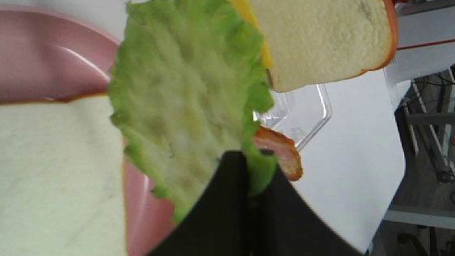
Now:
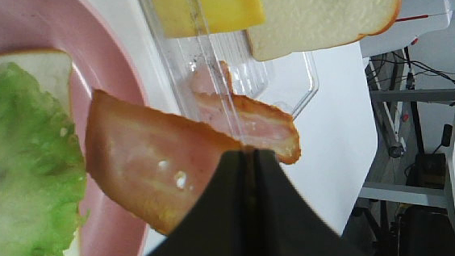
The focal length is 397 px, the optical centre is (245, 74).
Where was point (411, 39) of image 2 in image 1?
[453, 62]
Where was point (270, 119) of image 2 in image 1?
[277, 143]
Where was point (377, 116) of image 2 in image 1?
[424, 140]
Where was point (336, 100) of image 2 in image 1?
[359, 125]
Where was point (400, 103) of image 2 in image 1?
[448, 126]
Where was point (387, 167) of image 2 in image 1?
[436, 192]
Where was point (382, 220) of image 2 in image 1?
[432, 248]
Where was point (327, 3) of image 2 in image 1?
[334, 44]
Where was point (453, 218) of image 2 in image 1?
out of view
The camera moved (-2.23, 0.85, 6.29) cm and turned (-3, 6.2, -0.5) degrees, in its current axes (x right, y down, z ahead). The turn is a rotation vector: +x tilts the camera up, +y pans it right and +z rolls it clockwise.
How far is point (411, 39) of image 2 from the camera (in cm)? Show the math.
In image 1: (453, 62)
Lens distortion: small
Corrected for the turn = (453, 62) rotated by (3, -6.2, 0.5) degrees = (402, 44)
Parallax in x = 402 - 411 = -9 px, too small to triangulate
Depth by eye ≈ 169.5 cm
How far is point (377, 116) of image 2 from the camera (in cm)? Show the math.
In image 1: (424, 140)
Lens distortion: small
Corrected for the turn = (424, 140) rotated by (3, -6.2, 0.5) degrees = (373, 118)
Parallax in x = 373 - 377 = -4 px, too small to triangulate
Depth by eye ≈ 307.8 cm
